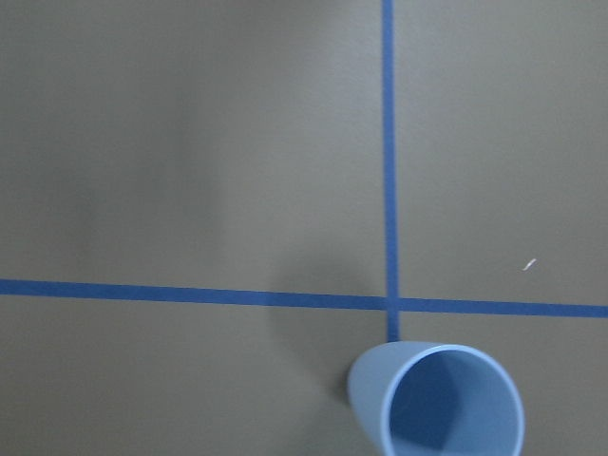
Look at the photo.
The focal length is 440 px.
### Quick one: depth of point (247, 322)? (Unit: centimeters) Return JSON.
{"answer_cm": 33.1}

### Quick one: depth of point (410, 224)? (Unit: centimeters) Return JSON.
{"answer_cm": 36.7}

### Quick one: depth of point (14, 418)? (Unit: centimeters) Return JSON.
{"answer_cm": 29.3}

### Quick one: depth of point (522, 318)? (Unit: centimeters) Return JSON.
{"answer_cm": 37.5}

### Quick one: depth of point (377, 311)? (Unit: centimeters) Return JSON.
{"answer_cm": 35.2}

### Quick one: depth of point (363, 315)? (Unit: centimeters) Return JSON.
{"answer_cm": 34.9}

